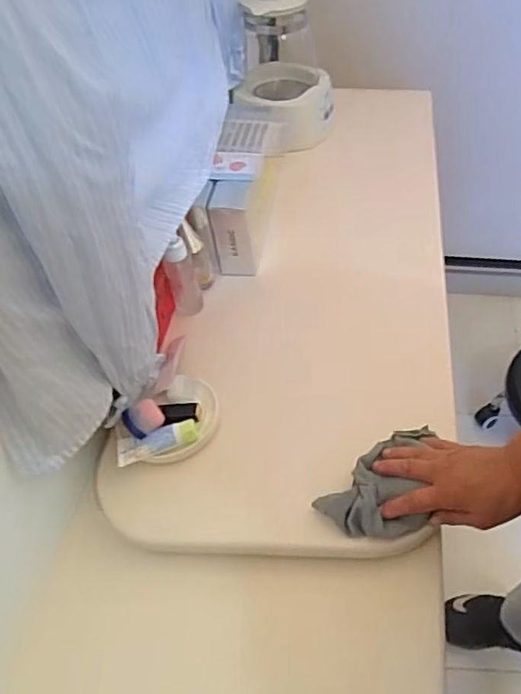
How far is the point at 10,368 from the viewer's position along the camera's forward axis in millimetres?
517

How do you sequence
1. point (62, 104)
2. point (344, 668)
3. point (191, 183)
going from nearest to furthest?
point (62, 104) → point (344, 668) → point (191, 183)

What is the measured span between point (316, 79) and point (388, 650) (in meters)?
0.92

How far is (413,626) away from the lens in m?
0.59

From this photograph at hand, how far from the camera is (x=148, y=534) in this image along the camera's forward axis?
0.64 m

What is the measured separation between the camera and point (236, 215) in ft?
2.60

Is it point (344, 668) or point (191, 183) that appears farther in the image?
point (191, 183)

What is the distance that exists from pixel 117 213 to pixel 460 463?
39.3cm

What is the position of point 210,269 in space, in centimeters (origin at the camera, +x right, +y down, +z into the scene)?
(-5.9, -11.3, 85.1)

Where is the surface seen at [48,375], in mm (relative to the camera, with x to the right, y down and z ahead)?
(-172, 21, 557)

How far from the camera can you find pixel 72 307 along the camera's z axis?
21.58 inches

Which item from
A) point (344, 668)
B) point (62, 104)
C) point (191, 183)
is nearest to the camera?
point (62, 104)

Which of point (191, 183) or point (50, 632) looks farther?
point (191, 183)

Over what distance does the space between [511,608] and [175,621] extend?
0.49 meters

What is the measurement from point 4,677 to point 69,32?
0.54 metres

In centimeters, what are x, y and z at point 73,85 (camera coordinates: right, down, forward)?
(-13.4, -20.1, 46.8)

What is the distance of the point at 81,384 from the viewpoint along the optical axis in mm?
597

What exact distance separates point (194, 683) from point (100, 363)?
0.31 m

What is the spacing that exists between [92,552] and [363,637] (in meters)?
0.29

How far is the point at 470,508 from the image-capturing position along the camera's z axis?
534mm

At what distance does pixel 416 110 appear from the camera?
122.0 cm

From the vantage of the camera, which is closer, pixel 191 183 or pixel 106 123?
pixel 106 123

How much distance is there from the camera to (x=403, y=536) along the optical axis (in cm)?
57.9
